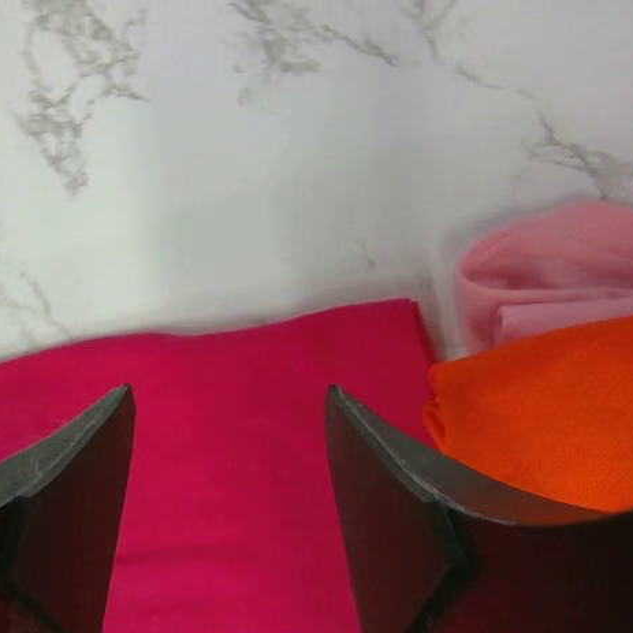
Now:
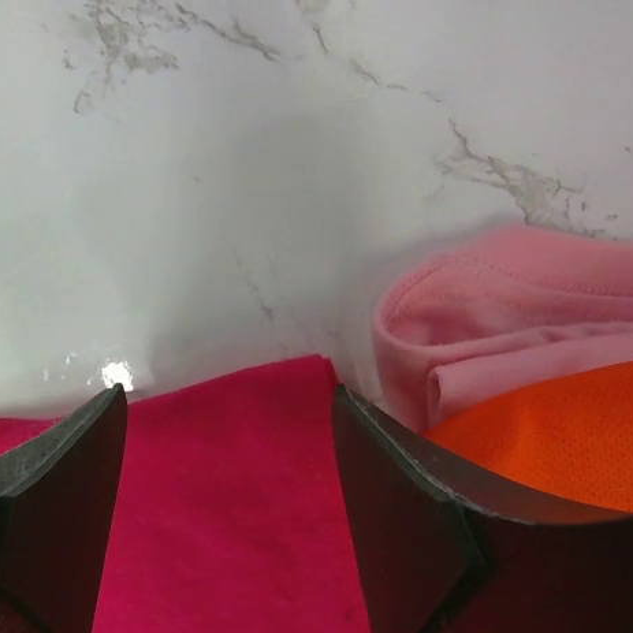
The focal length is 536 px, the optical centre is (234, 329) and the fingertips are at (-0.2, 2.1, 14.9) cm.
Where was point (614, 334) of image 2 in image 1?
out of view
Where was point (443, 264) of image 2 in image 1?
[519, 230]
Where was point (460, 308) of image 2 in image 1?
[531, 264]
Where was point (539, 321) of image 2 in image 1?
[605, 283]
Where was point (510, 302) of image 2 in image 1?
[578, 264]
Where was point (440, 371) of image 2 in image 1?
[505, 309]
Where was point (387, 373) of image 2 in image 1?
[463, 310]
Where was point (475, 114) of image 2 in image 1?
[561, 107]
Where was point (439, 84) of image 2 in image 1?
[531, 82]
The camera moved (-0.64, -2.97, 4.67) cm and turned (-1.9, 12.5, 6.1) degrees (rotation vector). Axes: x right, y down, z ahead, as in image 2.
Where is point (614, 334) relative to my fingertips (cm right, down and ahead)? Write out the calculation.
Same point in image 1: out of view, so can't triangulate
Depth ≈ 14.2 cm
Right of the camera = (x - centre x) · depth / focal length = (614 - 234) · 14.2 / 536 = 10.1 cm
Down from the camera = (y - centre y) · depth / focal length = (334 - 329) · 14.2 / 536 = 0.1 cm
From the fingertips = (right, down, depth) - fingertips = (10.1, 0.1, 14.2) - (-0.2, 2.1, 14.9) = (10.3, -2.0, -0.7) cm
Would the fingertips close on that exact spot? no
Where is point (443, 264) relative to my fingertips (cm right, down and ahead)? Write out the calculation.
Same point in image 1: (519, 230)
Lens distortion: small
Without the rotation = (519, 230) rotated by (1.9, -12.5, -6.1) degrees = (373, 199)
Shift in x = 373 - 443 = -70 px
Pixels from centre = 373 - 234 = 139 px
Depth = (focal length · move right - pixels from centre · move ahead) / shift = (536 · (-0.64) - 139 · 4.67) / (-70) = (-343.04 - 649.13) / (-70) = -992.17 / (-70) = 14.2 cm
Right of the camera = (x - centre x) · depth / focal length = (443 - 234) · 14.2 / 536 = 5.5 cm
Down from the camera = (y - centre y) · depth / focal length = (264 - 329) · 14.2 / 536 = -1.7 cm
From the fingertips = (right, down, depth) - fingertips = (5.5, -1.7, 14.2) - (-0.2, 2.1, 14.9) = (5.7, -3.8, -0.7) cm
Would the fingertips close on that exact spot? no
